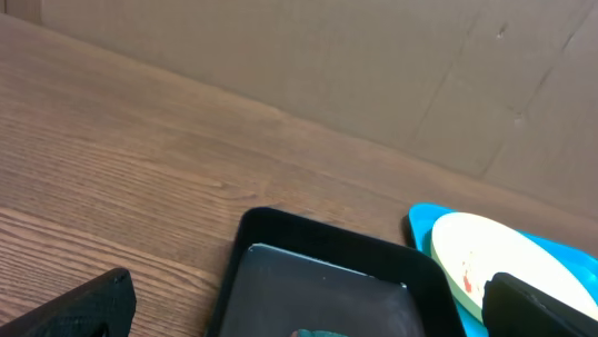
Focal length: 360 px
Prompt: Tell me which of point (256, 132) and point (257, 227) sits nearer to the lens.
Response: point (257, 227)

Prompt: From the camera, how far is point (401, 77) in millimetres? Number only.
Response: 577

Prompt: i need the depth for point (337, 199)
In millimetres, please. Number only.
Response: 447

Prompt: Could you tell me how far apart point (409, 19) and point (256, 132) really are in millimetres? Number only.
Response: 287

